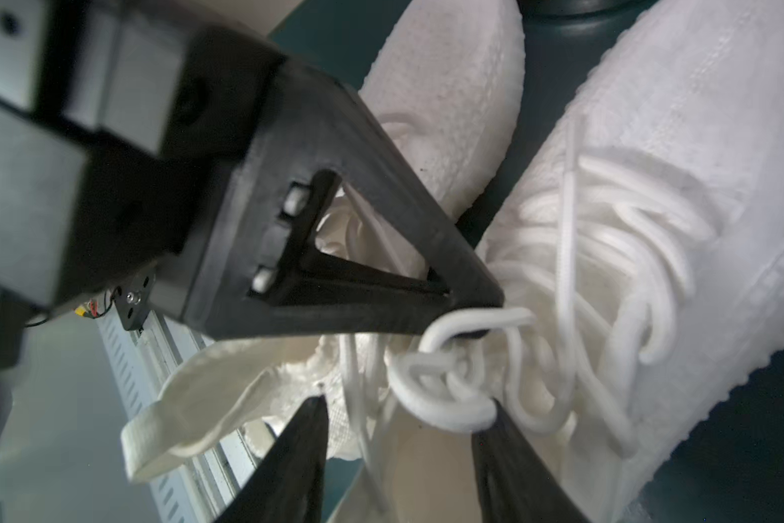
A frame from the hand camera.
Operator: pointing line of jaws within 0.04 meters of the loose knot at pixel (448, 380)
Reply YES or NO.
Robot: YES.
